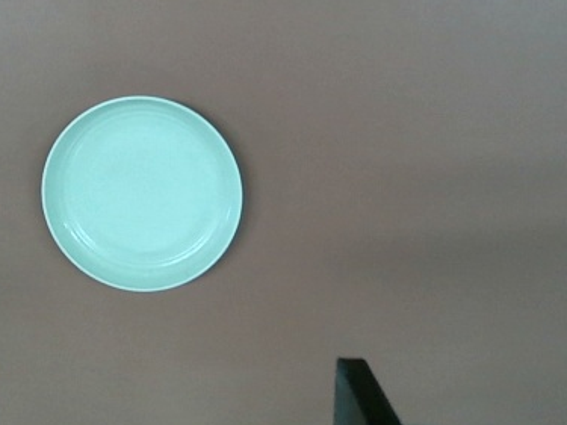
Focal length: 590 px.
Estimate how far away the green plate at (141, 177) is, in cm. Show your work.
Actual size ≈ 19.9 cm
Edges: (71, 123), (212, 264)
Apparent size = √((212 - 71)² + (264 - 123)²) = 199 px
Distance from the camera = focal length × actual size / apparent size = 590 × 19.9 / 199 = 59.0 cm
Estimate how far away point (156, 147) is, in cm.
58.9
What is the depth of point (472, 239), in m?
0.603
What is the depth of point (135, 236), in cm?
60.8
